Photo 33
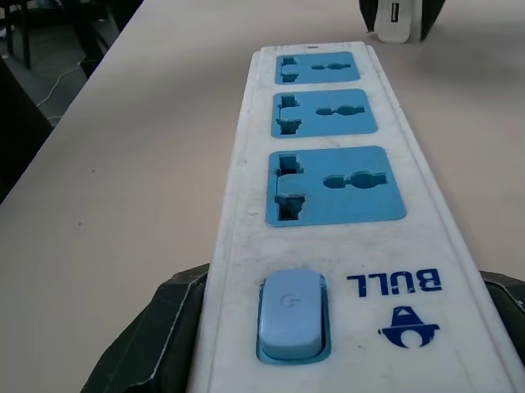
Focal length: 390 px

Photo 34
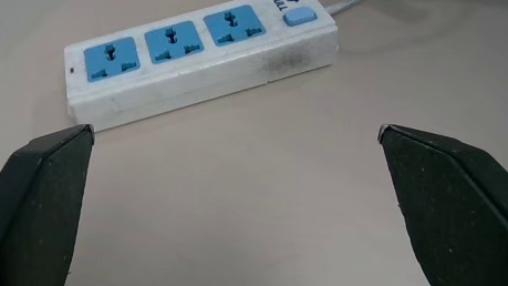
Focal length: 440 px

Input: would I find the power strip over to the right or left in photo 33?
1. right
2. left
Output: 1
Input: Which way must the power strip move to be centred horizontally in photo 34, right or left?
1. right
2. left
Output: 1
